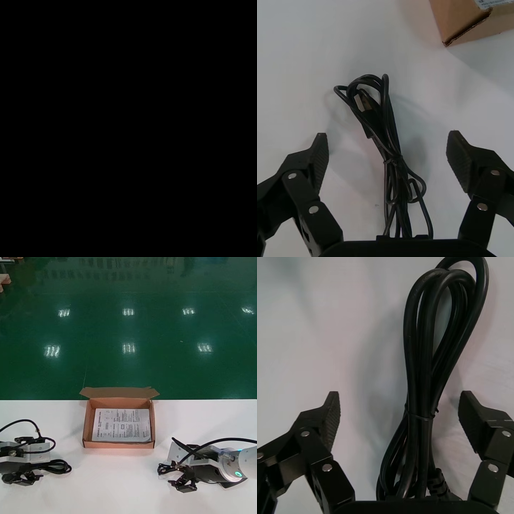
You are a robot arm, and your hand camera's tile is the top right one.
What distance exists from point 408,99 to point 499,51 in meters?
0.10

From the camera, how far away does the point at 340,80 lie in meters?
0.16

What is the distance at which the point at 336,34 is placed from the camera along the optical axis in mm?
164

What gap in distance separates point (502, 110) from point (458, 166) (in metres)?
0.10

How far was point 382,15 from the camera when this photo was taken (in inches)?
6.94

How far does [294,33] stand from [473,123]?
0.15 m

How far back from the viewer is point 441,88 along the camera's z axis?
19.0 cm

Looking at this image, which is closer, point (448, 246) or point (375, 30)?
point (448, 246)

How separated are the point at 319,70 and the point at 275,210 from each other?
97 mm

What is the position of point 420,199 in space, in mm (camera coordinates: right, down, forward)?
(26, 53, 175)

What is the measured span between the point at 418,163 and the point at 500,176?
0.08 metres

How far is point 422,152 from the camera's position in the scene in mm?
182

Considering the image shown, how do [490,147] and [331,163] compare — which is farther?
[490,147]

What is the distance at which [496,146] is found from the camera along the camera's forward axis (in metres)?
0.21

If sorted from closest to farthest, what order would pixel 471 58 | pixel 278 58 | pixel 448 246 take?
pixel 448 246 < pixel 278 58 < pixel 471 58

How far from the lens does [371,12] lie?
6.83 inches

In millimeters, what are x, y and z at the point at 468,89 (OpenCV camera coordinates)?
(69, -32, 199)

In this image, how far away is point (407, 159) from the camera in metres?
0.18

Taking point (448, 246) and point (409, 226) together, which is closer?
point (448, 246)

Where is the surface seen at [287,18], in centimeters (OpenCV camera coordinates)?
(-6.6, -7.4, 15.3)

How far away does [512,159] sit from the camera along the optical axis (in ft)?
0.69

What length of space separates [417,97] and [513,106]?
0.309ft

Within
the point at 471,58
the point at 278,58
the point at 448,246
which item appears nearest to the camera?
the point at 448,246
